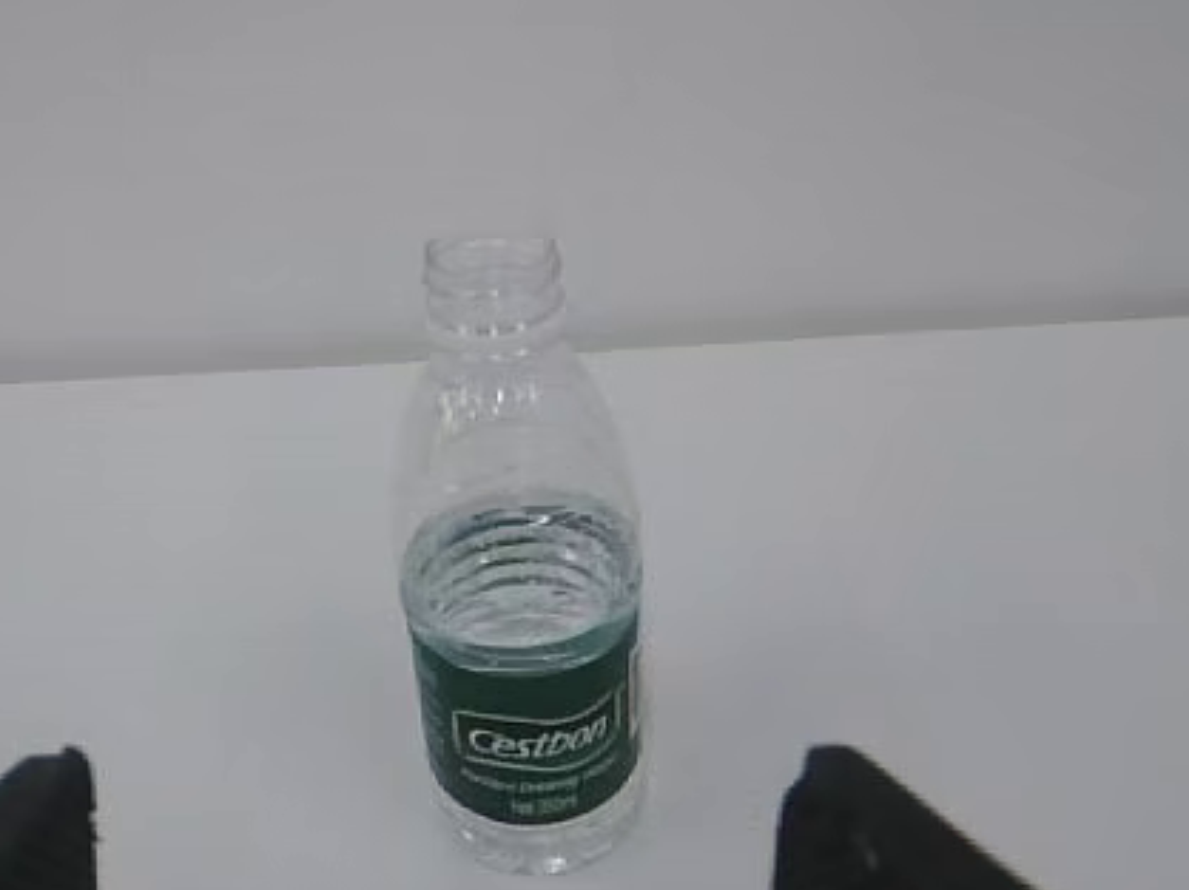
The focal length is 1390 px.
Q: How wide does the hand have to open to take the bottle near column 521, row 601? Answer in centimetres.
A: Roughly 5.9 centimetres.
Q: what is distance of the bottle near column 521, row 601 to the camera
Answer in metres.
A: Its depth is about 0.328 metres.
